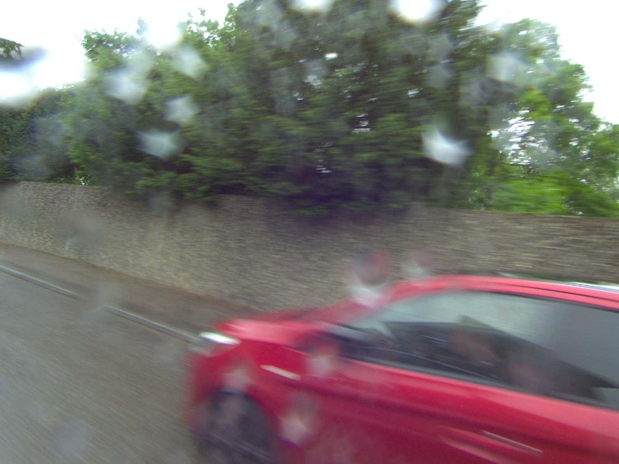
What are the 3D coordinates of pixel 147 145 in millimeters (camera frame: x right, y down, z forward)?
(-3527, -1811, 8561)

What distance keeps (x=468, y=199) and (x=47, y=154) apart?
49.1 ft

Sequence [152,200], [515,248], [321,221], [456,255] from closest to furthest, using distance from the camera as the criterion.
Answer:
[515,248]
[456,255]
[321,221]
[152,200]

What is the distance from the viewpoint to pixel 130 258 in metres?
10.1

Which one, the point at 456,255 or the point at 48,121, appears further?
the point at 48,121

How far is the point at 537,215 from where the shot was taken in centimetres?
582

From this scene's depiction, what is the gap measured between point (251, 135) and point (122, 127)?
4372 millimetres

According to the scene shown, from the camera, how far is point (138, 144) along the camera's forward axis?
8.78 m

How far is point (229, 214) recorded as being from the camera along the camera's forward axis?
8387 mm

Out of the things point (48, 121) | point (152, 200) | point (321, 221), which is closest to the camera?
point (321, 221)

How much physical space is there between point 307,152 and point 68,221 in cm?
973

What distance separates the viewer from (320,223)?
7.05 m

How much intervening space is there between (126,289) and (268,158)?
4.44 meters

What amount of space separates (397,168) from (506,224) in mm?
1764

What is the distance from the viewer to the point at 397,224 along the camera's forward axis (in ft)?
20.3

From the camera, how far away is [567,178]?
11.3 m

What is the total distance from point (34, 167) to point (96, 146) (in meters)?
7.48

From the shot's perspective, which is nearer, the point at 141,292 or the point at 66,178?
the point at 141,292

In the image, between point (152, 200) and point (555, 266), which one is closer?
point (555, 266)

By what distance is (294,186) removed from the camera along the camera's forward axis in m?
6.37

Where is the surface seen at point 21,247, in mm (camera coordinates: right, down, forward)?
(-9898, 512, 13642)

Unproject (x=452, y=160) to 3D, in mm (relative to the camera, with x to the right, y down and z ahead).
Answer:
(2330, -1112, 6114)

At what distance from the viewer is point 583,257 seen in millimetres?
4716
